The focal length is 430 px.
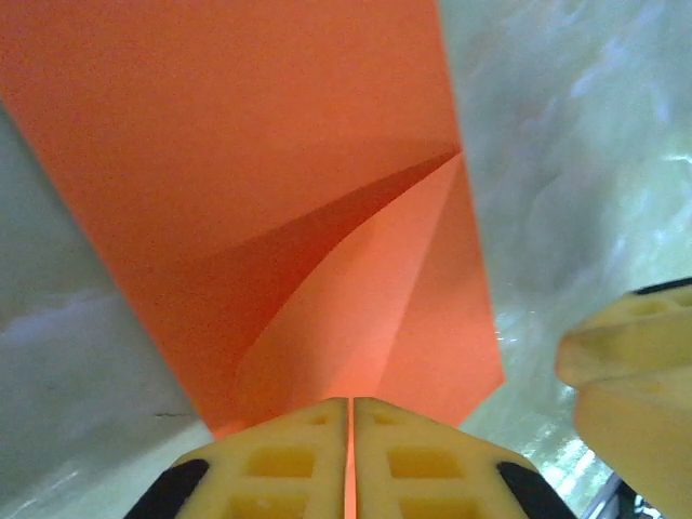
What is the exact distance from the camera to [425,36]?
4.33 inches

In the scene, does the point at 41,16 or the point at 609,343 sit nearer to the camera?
the point at 41,16

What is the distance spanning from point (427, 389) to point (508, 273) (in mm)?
52

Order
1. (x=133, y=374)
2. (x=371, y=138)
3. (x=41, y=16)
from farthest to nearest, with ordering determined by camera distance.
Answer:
(x=371, y=138) > (x=133, y=374) > (x=41, y=16)

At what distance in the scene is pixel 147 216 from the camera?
82 mm

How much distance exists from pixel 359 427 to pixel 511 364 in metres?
0.116

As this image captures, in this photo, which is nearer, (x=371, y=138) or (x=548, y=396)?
(x=371, y=138)

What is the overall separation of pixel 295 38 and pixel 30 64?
1.92 inches

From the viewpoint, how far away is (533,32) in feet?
0.439

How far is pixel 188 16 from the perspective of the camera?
7.8 centimetres

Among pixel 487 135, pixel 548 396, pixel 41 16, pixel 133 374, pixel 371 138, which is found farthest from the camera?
pixel 548 396

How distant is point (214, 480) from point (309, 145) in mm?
70

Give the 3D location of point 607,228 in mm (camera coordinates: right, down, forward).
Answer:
(119, -14, 193)

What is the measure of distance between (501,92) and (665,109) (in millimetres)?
125

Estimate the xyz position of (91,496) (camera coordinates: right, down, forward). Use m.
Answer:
(-0.053, 0.049, 0.087)

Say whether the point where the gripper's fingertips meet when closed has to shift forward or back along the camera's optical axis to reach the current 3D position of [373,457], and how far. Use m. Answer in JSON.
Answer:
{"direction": "back", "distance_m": 0.030}

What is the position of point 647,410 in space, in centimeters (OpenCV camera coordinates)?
(6.4, 3.2, 9.0)

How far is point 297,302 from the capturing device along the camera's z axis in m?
0.106

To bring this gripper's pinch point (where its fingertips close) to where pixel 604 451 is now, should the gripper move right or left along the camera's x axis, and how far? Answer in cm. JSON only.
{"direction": "right", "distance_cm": 6.0}

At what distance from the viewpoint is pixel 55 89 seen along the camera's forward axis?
0.227ft

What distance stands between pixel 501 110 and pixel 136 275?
11.5 centimetres

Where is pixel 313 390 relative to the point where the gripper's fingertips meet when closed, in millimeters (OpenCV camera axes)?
(-10, 6, 19)

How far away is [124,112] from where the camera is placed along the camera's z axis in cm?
7.6

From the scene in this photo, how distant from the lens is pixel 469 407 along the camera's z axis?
0.160m

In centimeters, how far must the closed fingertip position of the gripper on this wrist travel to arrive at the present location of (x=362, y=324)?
2.7

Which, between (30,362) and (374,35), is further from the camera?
(374,35)

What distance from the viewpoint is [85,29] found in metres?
0.070
